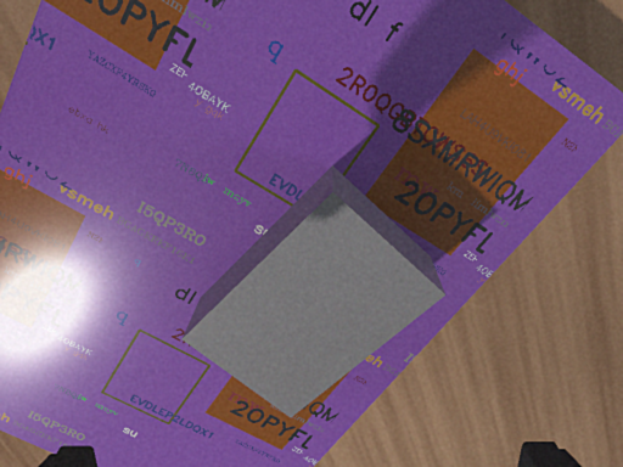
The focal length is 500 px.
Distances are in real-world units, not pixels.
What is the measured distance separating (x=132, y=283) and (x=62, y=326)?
0.037 metres

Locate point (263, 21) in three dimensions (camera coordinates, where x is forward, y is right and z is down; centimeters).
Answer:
(14.6, -1.4, -6.3)

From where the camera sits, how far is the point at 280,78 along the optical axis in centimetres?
15.3

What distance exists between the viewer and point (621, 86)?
0.550 feet

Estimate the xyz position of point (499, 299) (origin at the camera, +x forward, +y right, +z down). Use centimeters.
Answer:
(20.4, 7.7, 2.7)

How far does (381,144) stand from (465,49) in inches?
1.46

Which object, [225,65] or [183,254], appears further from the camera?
[183,254]

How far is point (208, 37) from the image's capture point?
14.9cm

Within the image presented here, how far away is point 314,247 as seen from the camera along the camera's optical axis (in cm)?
14.8

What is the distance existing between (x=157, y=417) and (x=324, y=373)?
0.295ft

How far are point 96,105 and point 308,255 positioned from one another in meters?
0.083

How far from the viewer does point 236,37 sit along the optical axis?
148mm

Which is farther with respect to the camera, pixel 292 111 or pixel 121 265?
pixel 121 265

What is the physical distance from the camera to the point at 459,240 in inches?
6.84

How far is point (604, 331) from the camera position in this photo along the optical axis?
20.9 centimetres

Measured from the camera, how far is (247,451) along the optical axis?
0.723 feet

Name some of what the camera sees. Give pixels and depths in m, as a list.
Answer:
- block (314, 296): 0.155 m
- book (217, 158): 0.164 m

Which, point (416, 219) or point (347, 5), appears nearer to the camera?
point (347, 5)
